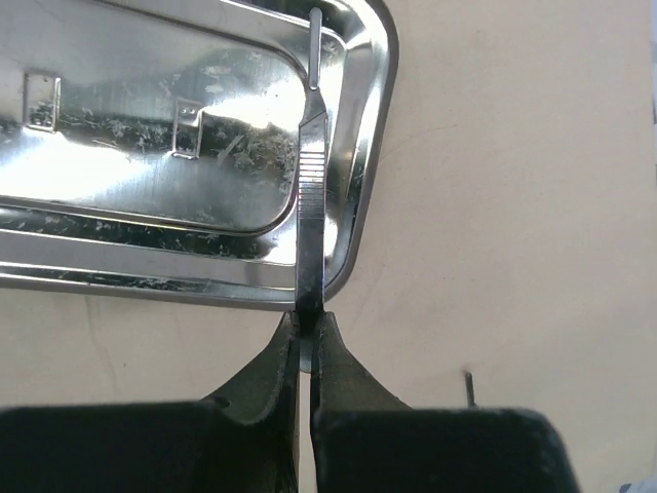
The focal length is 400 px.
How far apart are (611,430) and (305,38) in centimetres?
36.6

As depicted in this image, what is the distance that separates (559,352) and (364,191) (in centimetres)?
19.0

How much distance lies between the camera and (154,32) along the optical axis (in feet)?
0.550

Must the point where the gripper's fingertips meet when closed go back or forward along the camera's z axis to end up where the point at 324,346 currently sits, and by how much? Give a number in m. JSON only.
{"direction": "back", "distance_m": 0.043}

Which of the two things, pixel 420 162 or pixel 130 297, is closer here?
pixel 130 297

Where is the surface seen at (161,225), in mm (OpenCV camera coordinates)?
(-82, -12, 189)

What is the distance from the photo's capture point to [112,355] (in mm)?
200

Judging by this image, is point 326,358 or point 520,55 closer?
point 326,358

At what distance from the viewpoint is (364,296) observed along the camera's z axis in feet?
0.749

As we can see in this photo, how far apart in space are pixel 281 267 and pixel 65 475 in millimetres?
180

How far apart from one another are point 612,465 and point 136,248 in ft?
1.314

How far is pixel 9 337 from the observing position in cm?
18.5

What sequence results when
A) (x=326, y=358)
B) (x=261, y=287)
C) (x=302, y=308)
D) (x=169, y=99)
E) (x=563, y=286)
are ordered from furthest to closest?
(x=563, y=286)
(x=261, y=287)
(x=169, y=99)
(x=302, y=308)
(x=326, y=358)

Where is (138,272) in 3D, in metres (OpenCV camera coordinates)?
(-0.095, 0.011, 0.191)

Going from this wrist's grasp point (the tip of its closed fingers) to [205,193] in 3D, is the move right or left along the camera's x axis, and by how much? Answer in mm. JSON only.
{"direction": "left", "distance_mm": 53}

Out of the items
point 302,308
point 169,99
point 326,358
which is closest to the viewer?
point 326,358

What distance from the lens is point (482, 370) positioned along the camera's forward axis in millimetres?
265

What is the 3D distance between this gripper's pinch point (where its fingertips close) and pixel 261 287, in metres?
0.069

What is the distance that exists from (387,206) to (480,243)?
6.6cm

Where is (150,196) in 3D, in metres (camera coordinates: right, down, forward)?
(-0.086, -0.025, 0.184)

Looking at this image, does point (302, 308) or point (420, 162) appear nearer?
point (302, 308)

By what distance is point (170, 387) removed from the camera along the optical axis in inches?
8.34

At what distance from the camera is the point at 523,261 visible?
0.252m

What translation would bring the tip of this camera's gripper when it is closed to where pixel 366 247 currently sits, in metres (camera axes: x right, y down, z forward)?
(0.026, -0.026, 0.073)

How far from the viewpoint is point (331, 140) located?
0.198 metres

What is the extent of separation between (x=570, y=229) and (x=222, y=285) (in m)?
0.217

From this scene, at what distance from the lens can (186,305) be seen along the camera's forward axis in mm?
203
